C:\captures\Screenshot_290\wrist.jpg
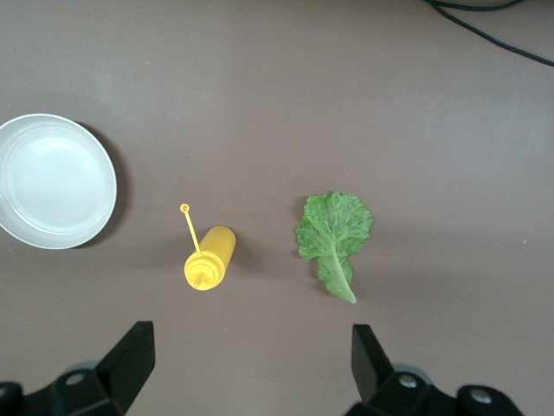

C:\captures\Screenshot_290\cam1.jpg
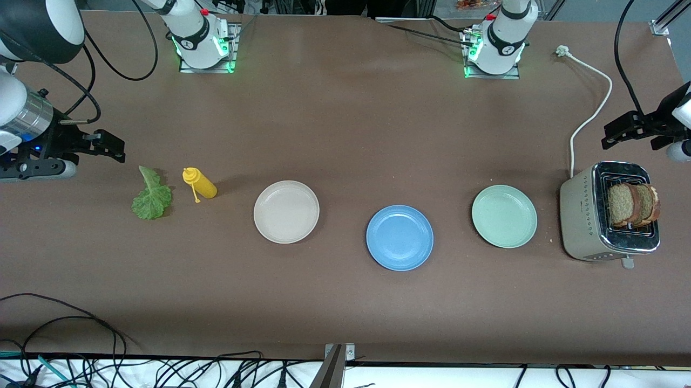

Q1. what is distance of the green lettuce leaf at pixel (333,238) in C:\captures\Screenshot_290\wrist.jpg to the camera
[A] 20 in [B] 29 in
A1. A

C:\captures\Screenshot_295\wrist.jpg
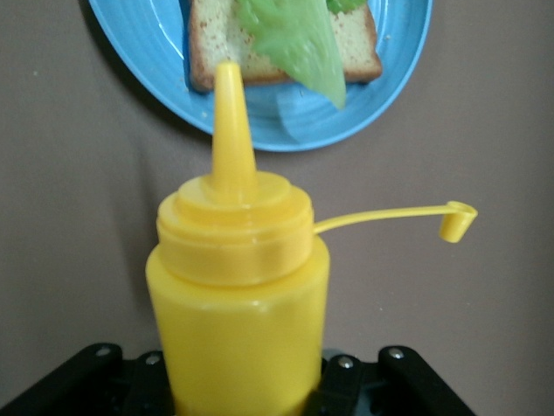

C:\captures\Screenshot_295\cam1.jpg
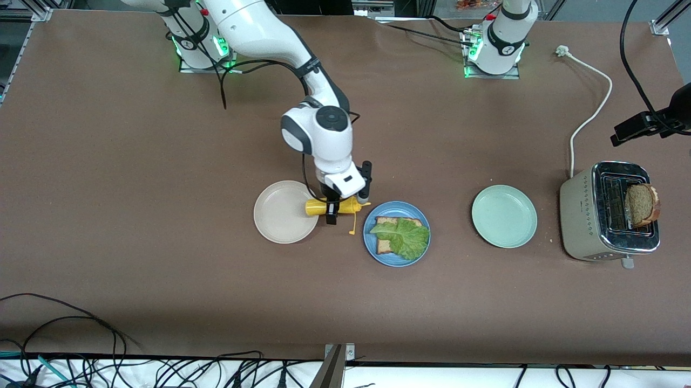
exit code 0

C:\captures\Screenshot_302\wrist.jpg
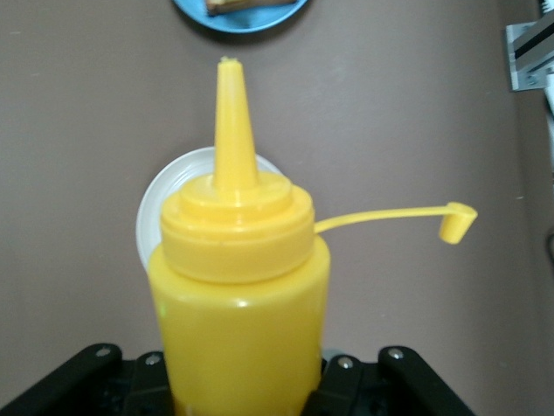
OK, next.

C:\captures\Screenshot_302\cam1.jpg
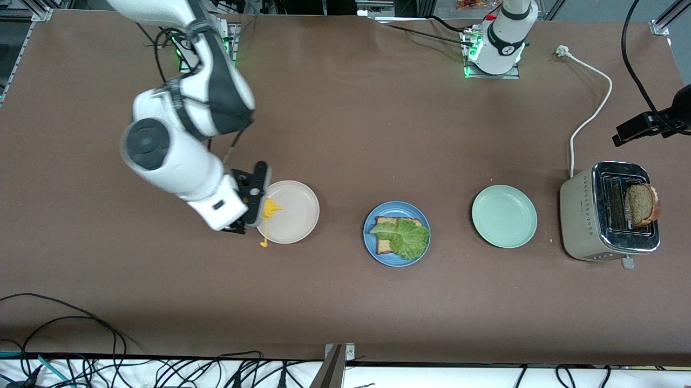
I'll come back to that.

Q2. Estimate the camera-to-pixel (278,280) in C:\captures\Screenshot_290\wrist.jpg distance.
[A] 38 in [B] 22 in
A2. B

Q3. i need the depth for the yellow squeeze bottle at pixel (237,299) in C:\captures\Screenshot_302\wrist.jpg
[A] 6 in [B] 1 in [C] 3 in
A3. C

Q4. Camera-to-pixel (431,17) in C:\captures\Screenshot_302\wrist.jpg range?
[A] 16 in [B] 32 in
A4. A

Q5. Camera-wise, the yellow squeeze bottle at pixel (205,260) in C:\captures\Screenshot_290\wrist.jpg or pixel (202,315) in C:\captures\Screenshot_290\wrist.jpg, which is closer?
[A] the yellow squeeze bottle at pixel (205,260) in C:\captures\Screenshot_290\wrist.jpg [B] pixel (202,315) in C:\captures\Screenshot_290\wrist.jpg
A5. A

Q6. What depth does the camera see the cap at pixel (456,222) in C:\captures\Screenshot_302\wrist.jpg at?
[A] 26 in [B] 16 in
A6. B

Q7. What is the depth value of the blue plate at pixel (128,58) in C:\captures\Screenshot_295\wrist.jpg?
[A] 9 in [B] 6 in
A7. B

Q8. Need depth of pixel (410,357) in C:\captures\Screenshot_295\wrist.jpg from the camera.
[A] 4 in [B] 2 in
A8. A

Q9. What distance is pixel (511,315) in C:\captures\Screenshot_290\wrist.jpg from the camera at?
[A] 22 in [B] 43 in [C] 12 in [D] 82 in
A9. A

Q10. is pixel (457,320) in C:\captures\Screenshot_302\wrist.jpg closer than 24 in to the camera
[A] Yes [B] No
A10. A

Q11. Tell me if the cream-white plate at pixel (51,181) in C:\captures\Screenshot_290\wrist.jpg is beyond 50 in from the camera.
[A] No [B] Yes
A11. A

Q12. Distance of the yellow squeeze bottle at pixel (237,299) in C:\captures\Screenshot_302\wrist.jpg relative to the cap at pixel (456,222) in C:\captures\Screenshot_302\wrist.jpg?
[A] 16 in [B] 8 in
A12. A

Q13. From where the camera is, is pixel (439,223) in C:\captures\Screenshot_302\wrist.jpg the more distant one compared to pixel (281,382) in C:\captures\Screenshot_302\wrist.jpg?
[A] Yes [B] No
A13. A

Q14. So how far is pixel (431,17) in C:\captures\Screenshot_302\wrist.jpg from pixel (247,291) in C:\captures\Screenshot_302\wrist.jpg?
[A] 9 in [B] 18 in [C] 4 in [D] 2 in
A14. B

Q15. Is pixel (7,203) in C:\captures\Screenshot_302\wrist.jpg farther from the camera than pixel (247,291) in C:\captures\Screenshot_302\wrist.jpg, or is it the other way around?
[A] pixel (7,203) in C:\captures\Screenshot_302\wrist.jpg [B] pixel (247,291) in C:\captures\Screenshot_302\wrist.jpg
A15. A

